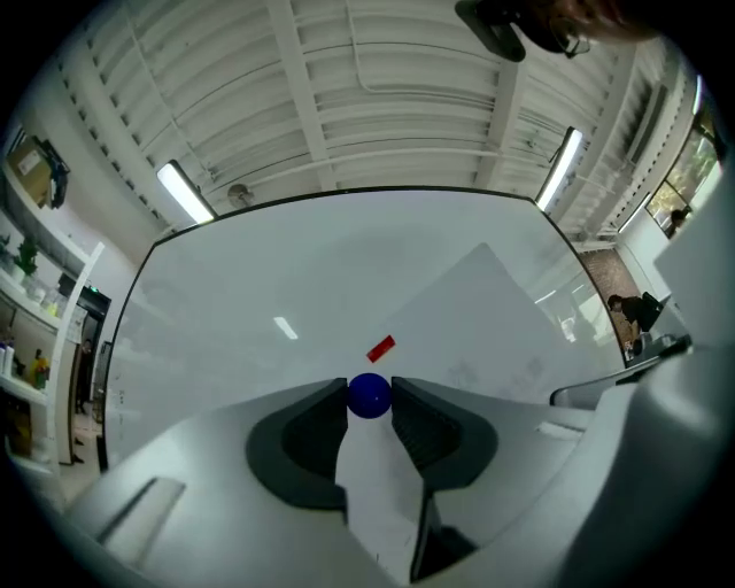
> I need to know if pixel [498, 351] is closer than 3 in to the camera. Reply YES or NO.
NO
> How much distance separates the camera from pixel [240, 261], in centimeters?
26.5 cm
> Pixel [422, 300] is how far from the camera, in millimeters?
222 mm
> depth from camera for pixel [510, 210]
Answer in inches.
13.3 in
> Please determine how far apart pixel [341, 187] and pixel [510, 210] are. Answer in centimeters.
143.4 cm
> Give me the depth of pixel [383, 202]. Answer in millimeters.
330 mm
